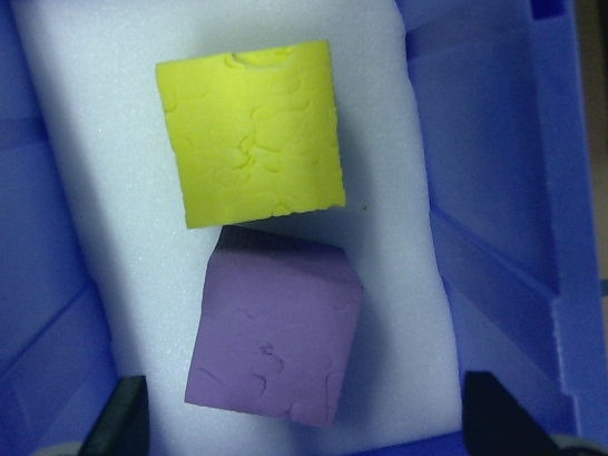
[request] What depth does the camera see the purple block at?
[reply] 19.7 cm from the camera.
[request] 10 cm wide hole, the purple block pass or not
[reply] Yep.
